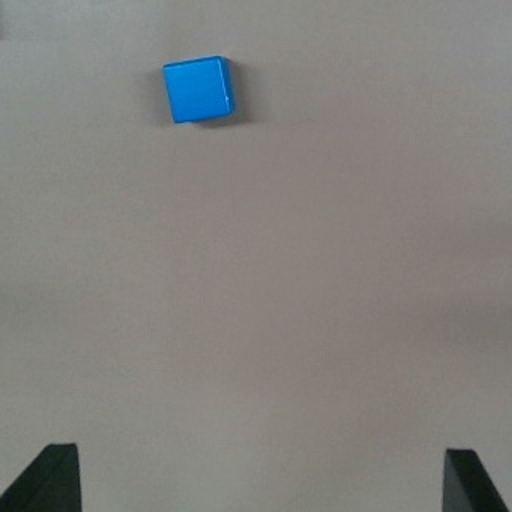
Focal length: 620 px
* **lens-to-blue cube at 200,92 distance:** 52.1 cm
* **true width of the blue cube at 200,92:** 5.4 cm
